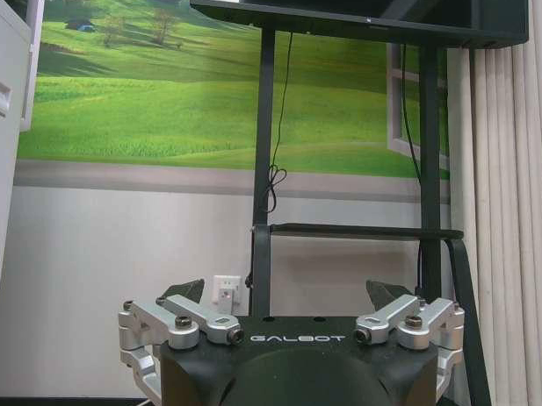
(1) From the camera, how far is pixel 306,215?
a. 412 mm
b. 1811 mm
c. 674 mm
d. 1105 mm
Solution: d
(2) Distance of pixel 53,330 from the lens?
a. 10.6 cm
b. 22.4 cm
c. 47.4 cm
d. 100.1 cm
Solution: d
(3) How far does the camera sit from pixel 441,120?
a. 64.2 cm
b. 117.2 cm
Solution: b
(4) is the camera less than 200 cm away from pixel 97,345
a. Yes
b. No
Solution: a
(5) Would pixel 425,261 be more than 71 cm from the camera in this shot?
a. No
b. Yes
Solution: b
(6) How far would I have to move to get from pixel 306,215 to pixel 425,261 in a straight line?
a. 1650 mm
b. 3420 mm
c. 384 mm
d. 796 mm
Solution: c
